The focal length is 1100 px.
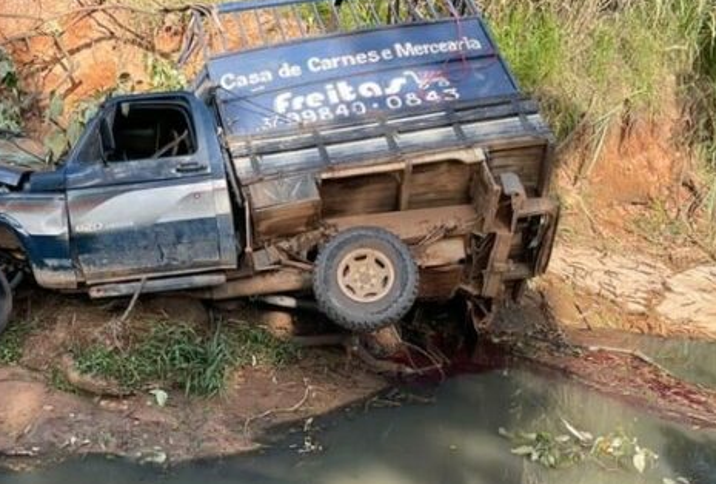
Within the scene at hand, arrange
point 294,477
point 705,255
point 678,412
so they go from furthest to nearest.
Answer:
point 705,255
point 678,412
point 294,477

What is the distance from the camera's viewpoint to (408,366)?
26.5 feet

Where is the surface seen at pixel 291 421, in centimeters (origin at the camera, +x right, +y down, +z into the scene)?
(-44, 119, 724)

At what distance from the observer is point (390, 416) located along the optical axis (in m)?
7.38

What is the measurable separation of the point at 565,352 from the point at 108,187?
3862 millimetres

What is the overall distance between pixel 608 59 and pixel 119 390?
666 cm

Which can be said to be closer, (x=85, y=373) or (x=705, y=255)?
(x=85, y=373)

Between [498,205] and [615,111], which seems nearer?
[498,205]

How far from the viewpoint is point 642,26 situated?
11.8 metres

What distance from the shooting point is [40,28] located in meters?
9.18

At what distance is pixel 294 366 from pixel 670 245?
4.85 meters

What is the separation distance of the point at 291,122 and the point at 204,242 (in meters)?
1.00

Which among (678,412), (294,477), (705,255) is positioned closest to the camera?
(294,477)

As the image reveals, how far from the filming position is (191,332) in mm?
7580

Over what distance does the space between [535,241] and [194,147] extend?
7.77 ft

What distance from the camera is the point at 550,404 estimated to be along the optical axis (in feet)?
25.7

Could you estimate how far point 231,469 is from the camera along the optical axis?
6.56 meters

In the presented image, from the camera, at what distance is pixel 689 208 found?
1157 centimetres

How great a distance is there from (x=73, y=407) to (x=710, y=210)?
7.16 meters

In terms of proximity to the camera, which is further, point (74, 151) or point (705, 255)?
point (705, 255)

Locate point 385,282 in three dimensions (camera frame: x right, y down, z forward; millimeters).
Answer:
(166, 257, 6950)

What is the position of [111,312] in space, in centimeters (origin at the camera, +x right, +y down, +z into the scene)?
(-173, 49, 760)

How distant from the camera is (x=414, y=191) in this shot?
7260 mm
